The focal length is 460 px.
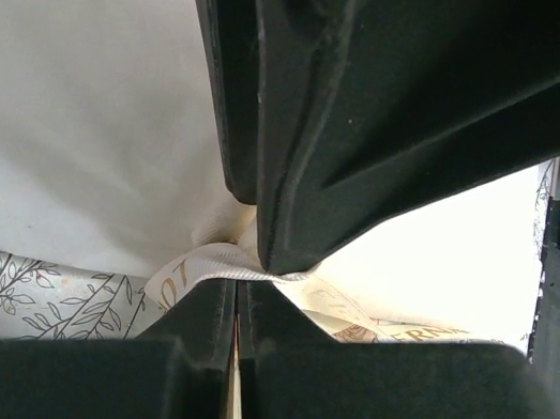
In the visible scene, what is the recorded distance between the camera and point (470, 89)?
0.190 feet

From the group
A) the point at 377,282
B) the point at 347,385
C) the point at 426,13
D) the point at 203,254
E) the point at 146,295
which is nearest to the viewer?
the point at 347,385

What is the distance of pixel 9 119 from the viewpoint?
129mm

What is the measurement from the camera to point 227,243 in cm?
13.6

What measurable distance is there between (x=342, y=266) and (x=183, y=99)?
3.36 inches

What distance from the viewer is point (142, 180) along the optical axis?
141 mm

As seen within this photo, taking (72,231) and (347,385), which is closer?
(347,385)

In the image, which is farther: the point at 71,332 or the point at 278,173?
the point at 71,332

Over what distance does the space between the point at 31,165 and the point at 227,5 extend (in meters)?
0.083

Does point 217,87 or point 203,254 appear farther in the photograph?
point 203,254

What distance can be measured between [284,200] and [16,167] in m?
0.092

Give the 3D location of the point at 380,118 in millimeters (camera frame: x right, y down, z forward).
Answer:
(14, -13, 64)

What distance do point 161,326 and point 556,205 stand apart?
29.5 centimetres

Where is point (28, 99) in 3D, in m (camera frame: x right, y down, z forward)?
(-0.076, -0.033, 0.132)

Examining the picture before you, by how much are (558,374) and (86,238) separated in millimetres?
260

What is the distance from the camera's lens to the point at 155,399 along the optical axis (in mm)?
31

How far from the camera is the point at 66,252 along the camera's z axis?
139mm

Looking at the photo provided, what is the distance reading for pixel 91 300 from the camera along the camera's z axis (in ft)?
0.481

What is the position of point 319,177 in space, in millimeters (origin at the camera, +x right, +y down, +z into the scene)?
(6, -5, 74)

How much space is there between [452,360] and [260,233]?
0.064m

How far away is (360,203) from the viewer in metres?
0.088

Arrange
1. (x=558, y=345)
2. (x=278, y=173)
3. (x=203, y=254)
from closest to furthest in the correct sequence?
(x=278, y=173) < (x=203, y=254) < (x=558, y=345)

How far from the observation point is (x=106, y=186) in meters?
0.137
